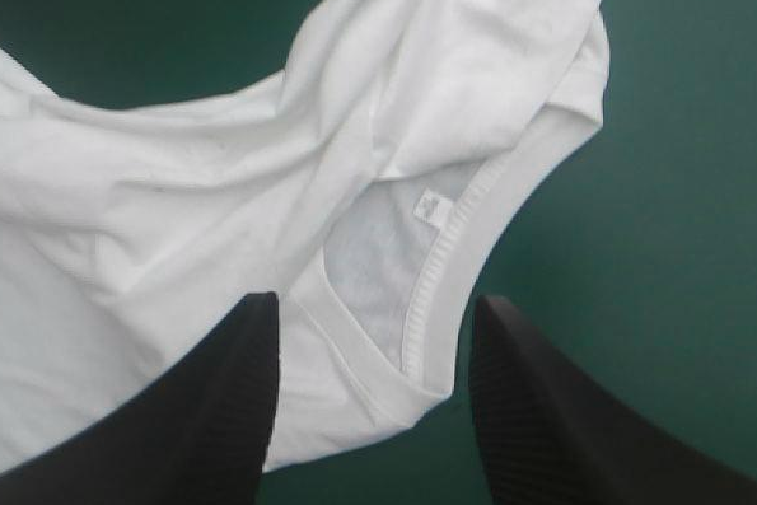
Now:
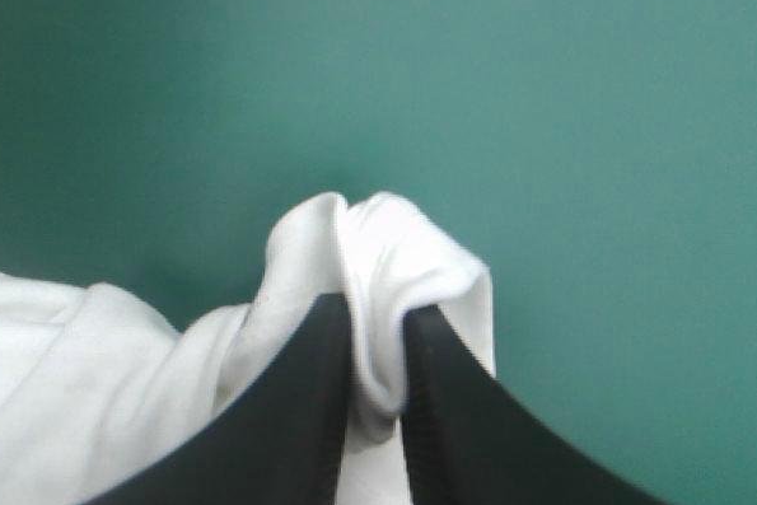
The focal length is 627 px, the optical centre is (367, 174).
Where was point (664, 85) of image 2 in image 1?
out of view
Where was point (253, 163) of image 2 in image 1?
out of view
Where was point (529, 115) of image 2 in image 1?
out of view
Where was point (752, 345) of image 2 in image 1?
out of view
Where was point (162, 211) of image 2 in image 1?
out of view
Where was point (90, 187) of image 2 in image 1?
out of view
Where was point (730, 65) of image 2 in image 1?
out of view
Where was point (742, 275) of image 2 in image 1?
out of view
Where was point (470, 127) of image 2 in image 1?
out of view
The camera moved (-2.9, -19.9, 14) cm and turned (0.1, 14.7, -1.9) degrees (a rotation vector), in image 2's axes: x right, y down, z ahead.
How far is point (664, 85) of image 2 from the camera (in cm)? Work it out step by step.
Same point in image 1: out of view, so can't triangulate
Depth: about 18.4 cm
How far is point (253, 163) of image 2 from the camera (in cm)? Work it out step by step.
Same point in image 1: out of view, so can't triangulate
Depth: about 18.1 cm
